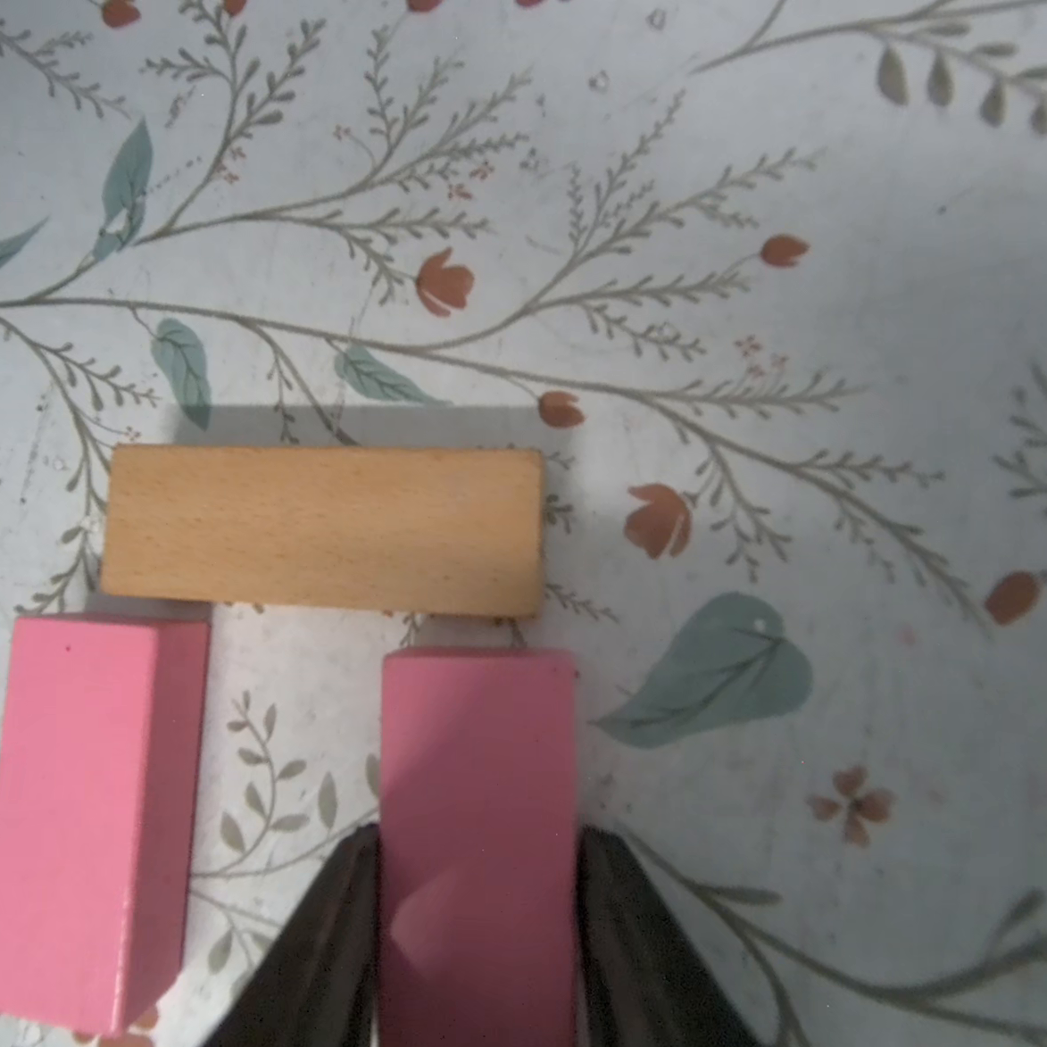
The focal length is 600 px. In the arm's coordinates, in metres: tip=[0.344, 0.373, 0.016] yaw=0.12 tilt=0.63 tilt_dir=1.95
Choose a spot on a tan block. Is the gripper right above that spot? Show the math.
Tan block: at (319, 528)
Going straight down, the gripper lands at: (490, 868)
Gap right in the picture ≈ -0.026 m
Gap up in the picture ≈ 0.050 m
Picture right, in the arm's axes = (cos(yaw), sin(yaw)) = (cos(0.12), sin(0.12)) = (0.993, 0.120)
Picture up, in the arm's axes = (-sin(yaw), cos(yaw)) = (-0.120, 0.993)
Move = gap right · picture right + gap up · picture up = -0.026 · (0.993, 0.120) + 0.050 · (-0.120, 0.993) = (-0.032, 0.047) m
New position = tip + move = (0.344, 0.373) + (-0.032, 0.047) = (0.312, 0.420) m
Length of the move = √((-0.032)² + 0.047²) = 0.057 m
Lined up (within 0.02 m)? 0.057 ≥ 0.02, so no
